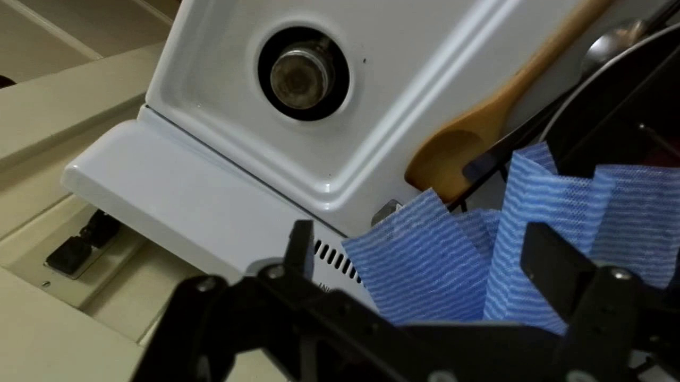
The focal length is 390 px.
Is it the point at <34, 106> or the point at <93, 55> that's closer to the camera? the point at <34, 106>
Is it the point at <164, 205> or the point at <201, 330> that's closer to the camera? the point at <201, 330>
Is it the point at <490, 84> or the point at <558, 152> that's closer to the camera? the point at <558, 152>
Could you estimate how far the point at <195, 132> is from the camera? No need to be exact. 45cm
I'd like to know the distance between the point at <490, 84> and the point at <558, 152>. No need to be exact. 10cm
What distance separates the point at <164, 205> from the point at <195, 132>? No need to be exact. 10cm
